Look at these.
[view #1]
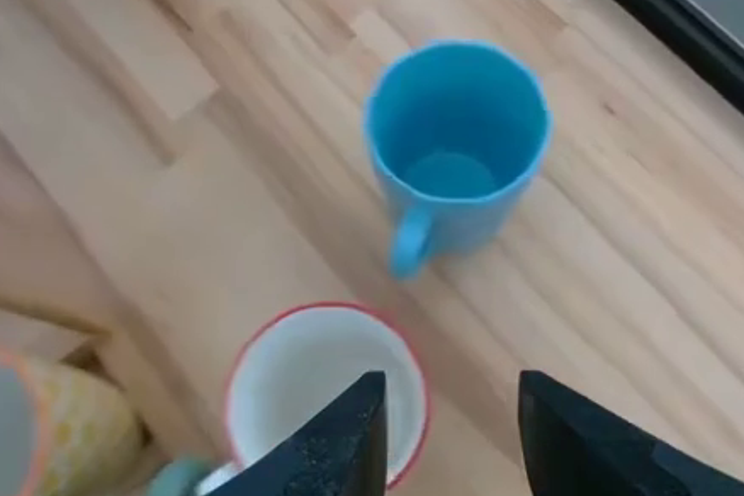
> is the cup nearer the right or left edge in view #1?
left
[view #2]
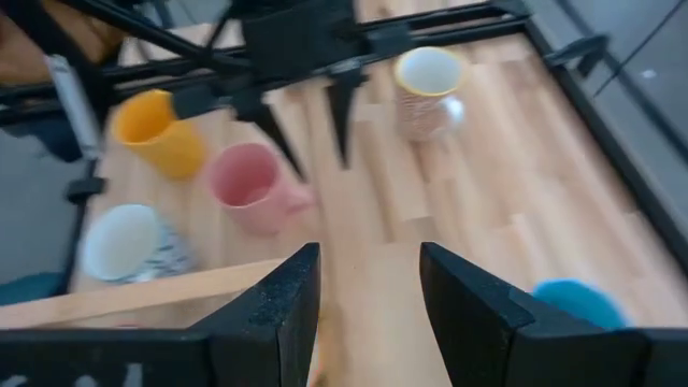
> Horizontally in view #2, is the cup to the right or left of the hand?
left
